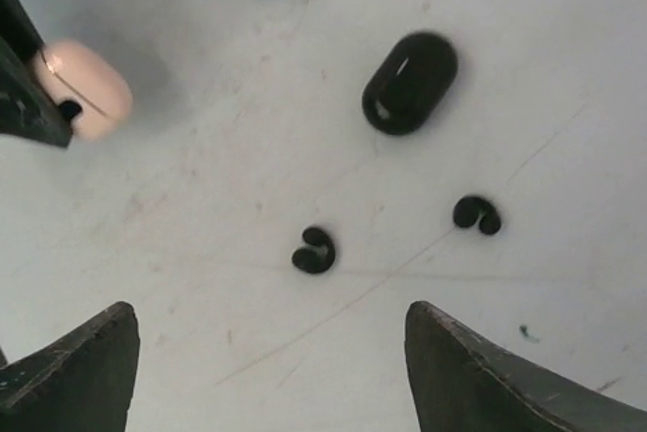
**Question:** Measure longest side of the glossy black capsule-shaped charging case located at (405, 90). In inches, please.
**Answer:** 2.5 inches

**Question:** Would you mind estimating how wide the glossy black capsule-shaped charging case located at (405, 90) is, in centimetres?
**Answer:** 3.8 centimetres

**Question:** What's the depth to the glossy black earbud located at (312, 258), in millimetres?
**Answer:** 319 millimetres

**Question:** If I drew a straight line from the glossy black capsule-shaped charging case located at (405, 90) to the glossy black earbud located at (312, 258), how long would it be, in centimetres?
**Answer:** 10.7 centimetres

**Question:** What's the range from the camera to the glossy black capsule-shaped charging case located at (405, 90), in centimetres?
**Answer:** 32.6 centimetres

